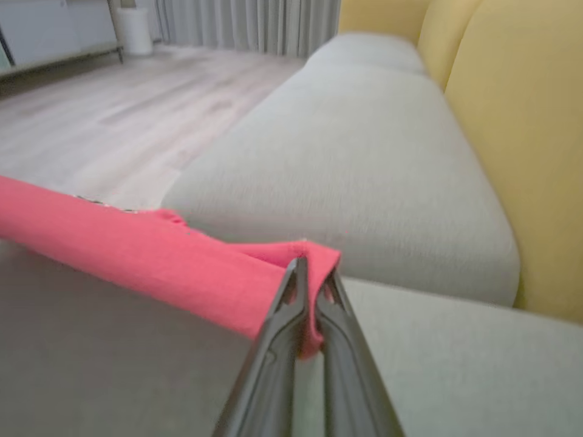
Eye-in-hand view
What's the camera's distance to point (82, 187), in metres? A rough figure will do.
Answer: The camera sees point (82, 187) at a depth of 1.08 metres.
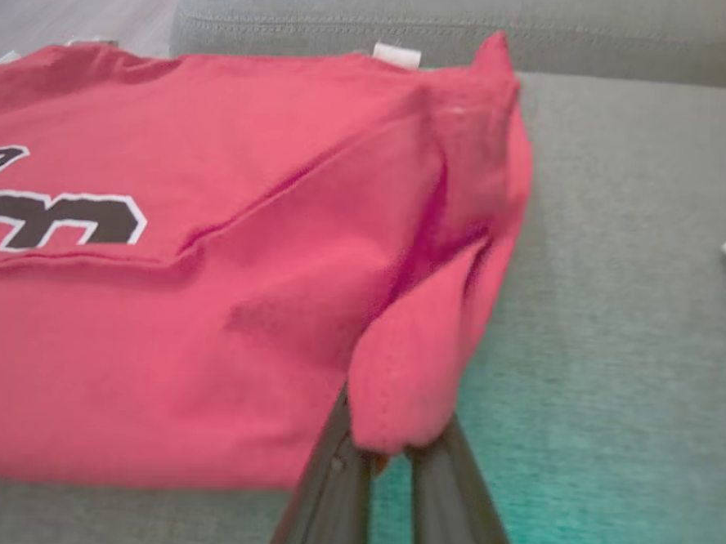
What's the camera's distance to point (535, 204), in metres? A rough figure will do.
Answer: The camera sees point (535, 204) at a depth of 0.15 metres.
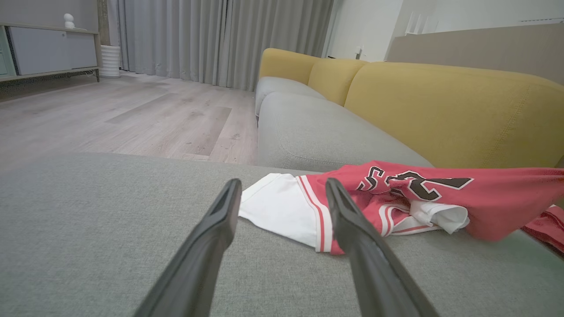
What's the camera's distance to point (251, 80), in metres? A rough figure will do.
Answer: The camera sees point (251, 80) at a depth of 3.42 metres.
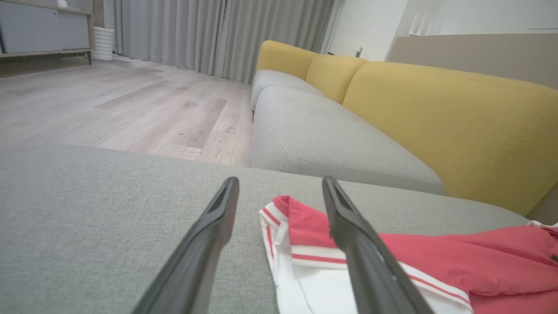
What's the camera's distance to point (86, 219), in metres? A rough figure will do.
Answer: The camera sees point (86, 219) at a depth of 0.19 metres.
